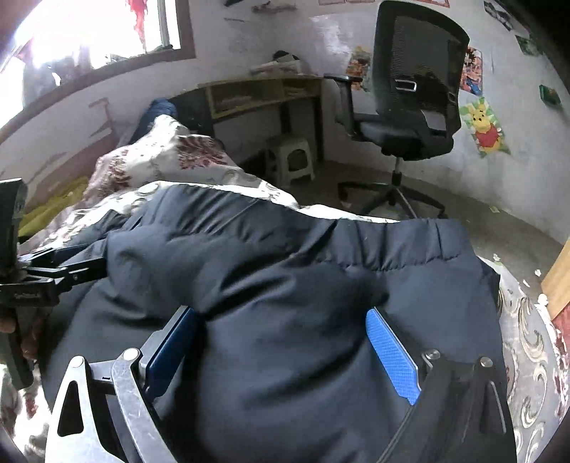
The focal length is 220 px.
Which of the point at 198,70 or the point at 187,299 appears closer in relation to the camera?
the point at 187,299

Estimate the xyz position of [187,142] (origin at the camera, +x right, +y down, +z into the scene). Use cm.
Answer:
(-25.9, -29.0, 51.1)

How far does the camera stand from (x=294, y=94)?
3.469 ft

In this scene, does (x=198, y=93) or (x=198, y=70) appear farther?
(x=198, y=70)

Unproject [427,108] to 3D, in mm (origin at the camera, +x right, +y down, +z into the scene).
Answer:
(505, -483, 515)

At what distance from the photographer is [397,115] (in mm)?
551

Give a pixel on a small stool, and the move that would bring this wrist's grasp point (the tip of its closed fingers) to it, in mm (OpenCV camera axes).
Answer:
(292, 157), offset (69, -617, 1187)

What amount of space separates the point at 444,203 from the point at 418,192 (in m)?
0.409

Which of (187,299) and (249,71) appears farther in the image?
(249,71)

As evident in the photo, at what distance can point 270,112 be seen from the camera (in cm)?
146.8

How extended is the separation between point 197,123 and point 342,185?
0.843m

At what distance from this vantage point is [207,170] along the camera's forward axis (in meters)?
0.517

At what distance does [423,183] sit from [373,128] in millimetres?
971

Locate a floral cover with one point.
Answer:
(527,321)

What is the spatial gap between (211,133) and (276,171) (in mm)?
701

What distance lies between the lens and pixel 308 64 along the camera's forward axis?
118.9 cm

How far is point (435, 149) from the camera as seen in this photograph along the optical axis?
0.569 metres

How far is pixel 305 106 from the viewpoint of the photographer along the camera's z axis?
1439 mm

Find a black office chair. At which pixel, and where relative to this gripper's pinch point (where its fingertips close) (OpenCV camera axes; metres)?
(410,107), offset (0.428, -0.507, 0.394)

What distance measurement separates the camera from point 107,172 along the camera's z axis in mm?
456

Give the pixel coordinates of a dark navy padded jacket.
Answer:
(285,242)
